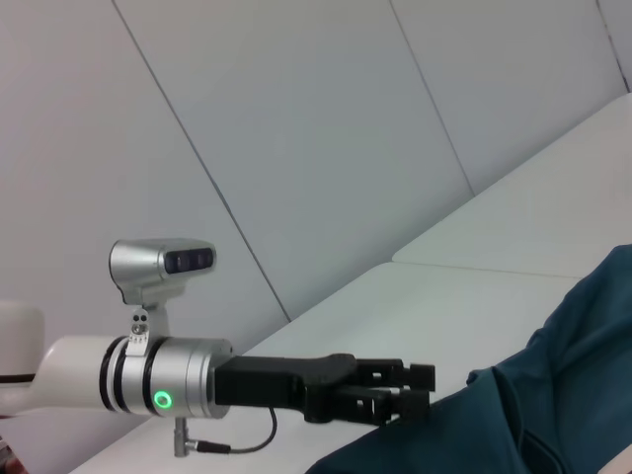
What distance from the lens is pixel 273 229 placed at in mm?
898

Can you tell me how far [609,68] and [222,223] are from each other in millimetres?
773

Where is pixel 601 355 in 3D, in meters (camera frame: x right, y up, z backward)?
(0.211, -0.088, -0.456)

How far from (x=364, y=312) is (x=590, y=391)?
0.38m

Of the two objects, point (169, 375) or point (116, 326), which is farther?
point (116, 326)

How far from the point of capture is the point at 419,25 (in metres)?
0.95

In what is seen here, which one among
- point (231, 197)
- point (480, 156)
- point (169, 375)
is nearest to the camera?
point (169, 375)

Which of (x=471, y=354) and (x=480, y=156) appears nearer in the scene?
(x=471, y=354)

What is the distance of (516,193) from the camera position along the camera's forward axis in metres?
0.91

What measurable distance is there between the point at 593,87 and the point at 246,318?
75.6 centimetres

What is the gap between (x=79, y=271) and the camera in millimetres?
792

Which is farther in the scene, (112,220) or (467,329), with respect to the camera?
(112,220)

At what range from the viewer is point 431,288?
2.432ft

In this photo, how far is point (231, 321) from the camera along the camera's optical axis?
886 mm

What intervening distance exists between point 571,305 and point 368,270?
43.7cm

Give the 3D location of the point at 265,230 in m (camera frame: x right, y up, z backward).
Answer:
(-0.085, 0.013, -0.894)

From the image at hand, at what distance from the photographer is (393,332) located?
0.68 m

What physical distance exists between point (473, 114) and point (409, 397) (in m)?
0.71

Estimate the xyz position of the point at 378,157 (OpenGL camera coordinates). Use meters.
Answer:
(0.091, 0.131, -0.953)

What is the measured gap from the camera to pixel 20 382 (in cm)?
46.7

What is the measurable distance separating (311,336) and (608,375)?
42.5 cm

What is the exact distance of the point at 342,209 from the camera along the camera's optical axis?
93.8 cm

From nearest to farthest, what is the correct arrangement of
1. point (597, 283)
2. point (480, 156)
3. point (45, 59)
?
point (597, 283)
point (45, 59)
point (480, 156)
